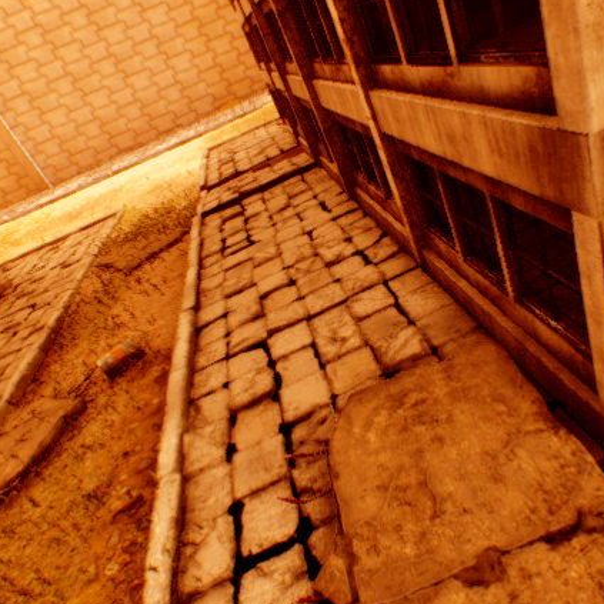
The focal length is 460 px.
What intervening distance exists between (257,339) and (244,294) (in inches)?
85.1

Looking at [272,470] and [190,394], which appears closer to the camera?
[272,470]

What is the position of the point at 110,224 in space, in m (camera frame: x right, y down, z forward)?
(-10.15, -4.24, 25.33)

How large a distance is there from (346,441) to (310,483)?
2.63 feet

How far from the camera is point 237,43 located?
1611 inches

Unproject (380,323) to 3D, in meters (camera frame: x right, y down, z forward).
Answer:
(1.40, 0.35, 7.94)

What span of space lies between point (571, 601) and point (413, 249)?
6.33 metres

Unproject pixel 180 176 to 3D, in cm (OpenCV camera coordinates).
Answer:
(-727, -774, 2809)

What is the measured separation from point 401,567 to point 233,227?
12.5m

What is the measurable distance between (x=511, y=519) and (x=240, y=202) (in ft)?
50.8

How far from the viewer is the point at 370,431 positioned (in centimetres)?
550

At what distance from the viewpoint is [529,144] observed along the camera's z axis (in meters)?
3.48

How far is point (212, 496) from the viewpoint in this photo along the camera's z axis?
254 inches

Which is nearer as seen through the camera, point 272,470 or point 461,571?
point 461,571

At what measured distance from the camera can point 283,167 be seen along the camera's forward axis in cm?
1912

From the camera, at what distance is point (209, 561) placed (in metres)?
5.62

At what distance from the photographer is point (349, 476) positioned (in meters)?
5.12

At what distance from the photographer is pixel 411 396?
568 cm

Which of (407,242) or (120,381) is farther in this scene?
(120,381)

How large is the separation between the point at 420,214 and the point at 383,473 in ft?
15.6

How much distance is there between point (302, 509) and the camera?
225 inches

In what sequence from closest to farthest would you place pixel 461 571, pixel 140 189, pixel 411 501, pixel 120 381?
1. pixel 461 571
2. pixel 411 501
3. pixel 120 381
4. pixel 140 189

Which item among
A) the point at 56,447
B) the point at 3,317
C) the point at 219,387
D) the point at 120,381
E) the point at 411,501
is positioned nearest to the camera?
the point at 411,501
